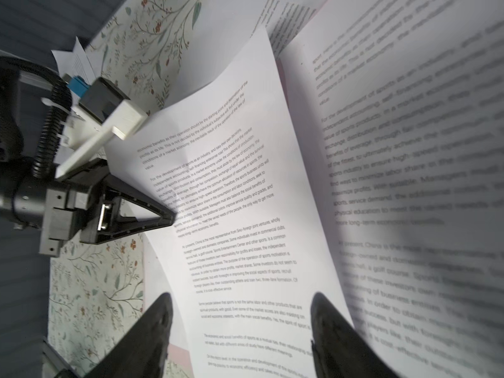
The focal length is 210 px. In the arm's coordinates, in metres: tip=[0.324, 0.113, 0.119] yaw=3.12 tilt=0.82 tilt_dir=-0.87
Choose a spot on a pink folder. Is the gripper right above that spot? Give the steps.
Pink folder: at (180, 353)
Going straight down, the gripper lands at: (306, 263)
Gap right in the image ~ -0.176 m
Gap up in the image ~ -0.130 m
Image right, in the arm's axes = (cos(yaw), sin(yaw)) = (cos(3.12), sin(3.12)) = (-1.000, 0.022)
Image up, in the arm's axes = (-sin(yaw), cos(yaw)) = (-0.022, -1.000)
Move = gap right * image right + gap up * image up = -0.176 * (-1.000, 0.022) + (-0.130) * (-0.022, -1.000) = (0.179, 0.126) m
Target = tip + move = (0.324, 0.113) + (0.179, 0.126) = (0.503, 0.239) m
Length of the move = sqrt(0.179**2 + 0.126**2) = 0.219 m
Lined up (within 0.02 m)? 0.219 >= 0.02, so no
